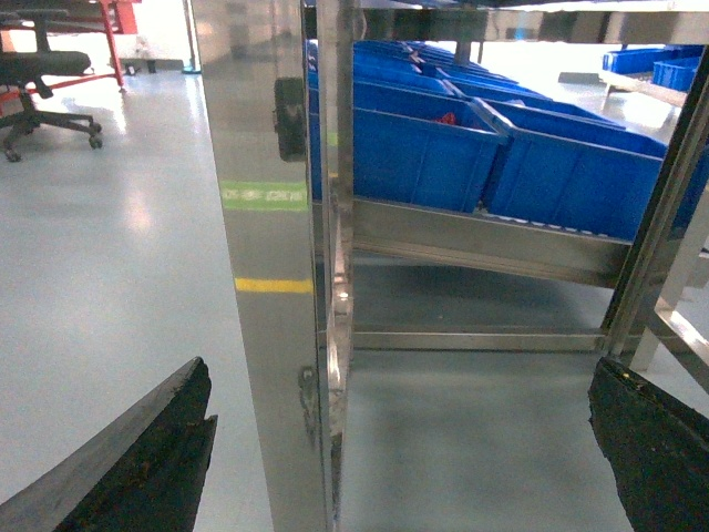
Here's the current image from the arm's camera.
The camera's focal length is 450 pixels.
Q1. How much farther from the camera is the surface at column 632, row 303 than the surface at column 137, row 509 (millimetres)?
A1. 775

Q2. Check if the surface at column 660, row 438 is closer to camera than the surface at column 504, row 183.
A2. yes

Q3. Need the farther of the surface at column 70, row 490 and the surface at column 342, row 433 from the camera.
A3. surface at column 342, row 433

